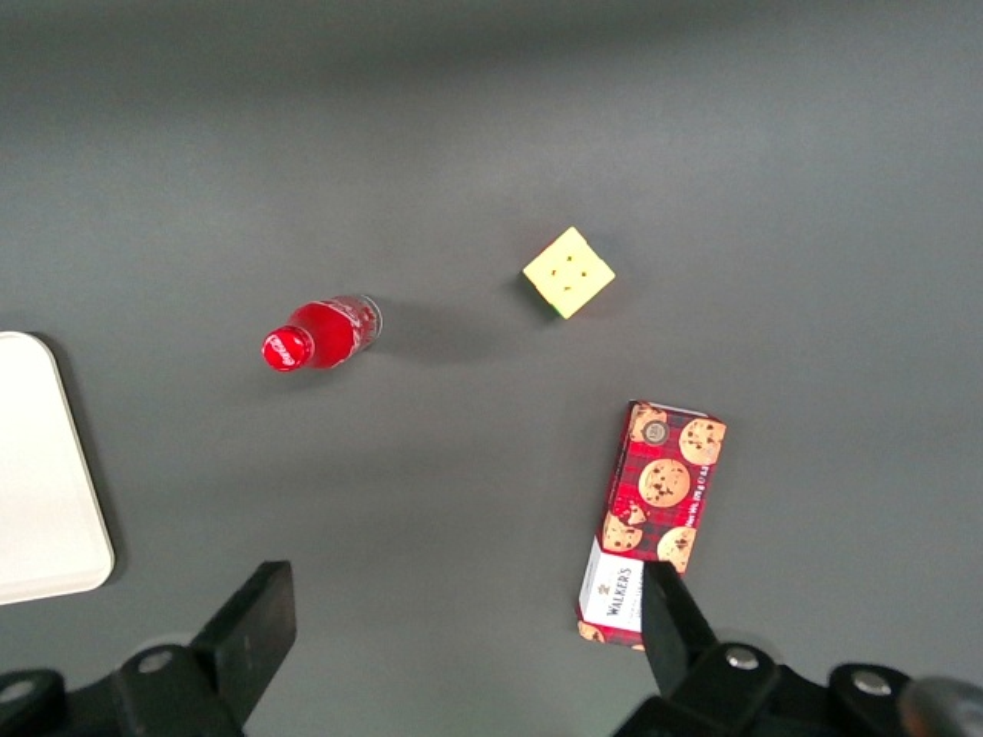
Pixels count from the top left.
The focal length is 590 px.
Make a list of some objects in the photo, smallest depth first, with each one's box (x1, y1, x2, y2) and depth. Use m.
- red soda bottle: [263, 295, 382, 372], 0.416 m
- yellow sponge: [524, 227, 614, 319], 0.498 m
- red cookie box: [578, 401, 726, 649], 0.543 m
- white plastic tray: [0, 332, 114, 605], 0.592 m

